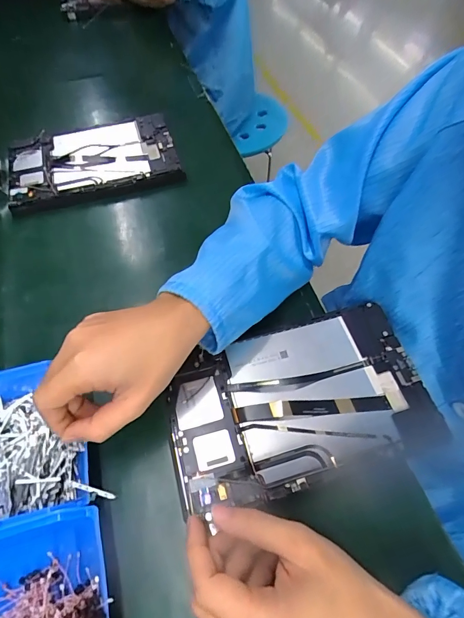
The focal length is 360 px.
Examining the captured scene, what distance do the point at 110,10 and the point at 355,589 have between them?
1032 mm

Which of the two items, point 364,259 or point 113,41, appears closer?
point 364,259

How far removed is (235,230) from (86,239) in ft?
0.79

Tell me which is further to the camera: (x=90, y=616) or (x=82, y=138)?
(x=82, y=138)

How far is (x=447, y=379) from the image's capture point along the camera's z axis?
360 mm

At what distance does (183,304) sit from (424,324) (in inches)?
9.72

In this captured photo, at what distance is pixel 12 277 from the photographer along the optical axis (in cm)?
44.3

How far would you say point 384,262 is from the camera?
1.196 ft

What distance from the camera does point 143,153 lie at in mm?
528

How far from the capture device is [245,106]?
3.086 ft

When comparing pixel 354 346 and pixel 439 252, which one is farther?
pixel 354 346

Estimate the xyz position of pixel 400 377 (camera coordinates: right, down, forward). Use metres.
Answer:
(0.166, 0.067, 0.360)

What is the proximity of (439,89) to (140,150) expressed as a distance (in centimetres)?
39.0

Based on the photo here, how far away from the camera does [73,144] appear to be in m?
0.55

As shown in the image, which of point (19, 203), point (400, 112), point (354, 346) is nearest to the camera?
point (400, 112)

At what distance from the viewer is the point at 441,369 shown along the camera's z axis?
364 mm

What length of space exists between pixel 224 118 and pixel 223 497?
0.86 meters

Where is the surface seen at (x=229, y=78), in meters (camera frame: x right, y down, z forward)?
(-0.006, -0.549, 0.853)

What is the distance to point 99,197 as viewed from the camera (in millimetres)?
498

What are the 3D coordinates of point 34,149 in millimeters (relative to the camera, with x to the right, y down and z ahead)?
(-294, -237, 531)

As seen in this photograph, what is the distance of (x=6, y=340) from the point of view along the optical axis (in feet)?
1.41

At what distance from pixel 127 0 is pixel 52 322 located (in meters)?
0.74

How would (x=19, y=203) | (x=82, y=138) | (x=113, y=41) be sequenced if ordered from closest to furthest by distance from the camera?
(x=19, y=203)
(x=82, y=138)
(x=113, y=41)
